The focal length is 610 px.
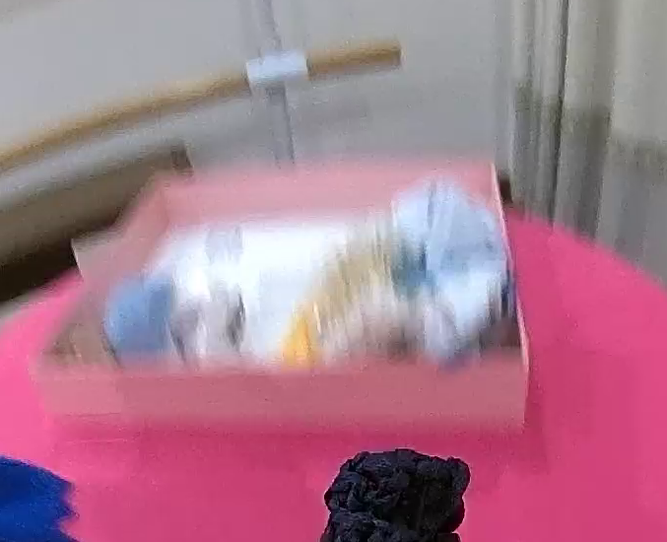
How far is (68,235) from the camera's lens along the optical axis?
4.115 feet

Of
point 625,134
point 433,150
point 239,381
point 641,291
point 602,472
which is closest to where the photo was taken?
point 602,472

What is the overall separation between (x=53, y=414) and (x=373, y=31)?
128.3cm

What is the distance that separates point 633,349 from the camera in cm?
30.2

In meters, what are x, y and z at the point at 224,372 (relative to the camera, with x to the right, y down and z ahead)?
(-0.052, 0.046, 0.283)

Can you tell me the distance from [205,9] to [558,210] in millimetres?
969

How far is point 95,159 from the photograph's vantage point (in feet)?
4.512

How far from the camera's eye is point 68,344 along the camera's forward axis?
0.342 meters

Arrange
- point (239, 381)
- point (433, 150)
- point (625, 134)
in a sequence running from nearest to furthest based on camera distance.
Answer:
point (239, 381) → point (625, 134) → point (433, 150)

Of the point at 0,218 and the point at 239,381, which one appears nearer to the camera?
the point at 239,381

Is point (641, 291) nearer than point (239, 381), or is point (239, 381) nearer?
point (239, 381)

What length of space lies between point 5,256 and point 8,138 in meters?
0.270

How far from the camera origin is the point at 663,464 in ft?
0.750

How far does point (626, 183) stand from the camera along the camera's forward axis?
1.261 m

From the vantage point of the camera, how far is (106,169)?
1.400 m

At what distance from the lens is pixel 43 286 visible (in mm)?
1276

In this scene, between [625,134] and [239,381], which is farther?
[625,134]

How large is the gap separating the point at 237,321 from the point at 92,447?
11.7cm

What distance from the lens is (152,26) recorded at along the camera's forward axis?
122.4cm

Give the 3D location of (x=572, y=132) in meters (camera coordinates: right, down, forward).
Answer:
(0.551, -0.349, 1.352)

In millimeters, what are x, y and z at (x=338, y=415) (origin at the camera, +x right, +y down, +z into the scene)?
(2, 67, 278)

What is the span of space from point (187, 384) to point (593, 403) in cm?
19.6

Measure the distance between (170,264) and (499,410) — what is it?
0.282 m
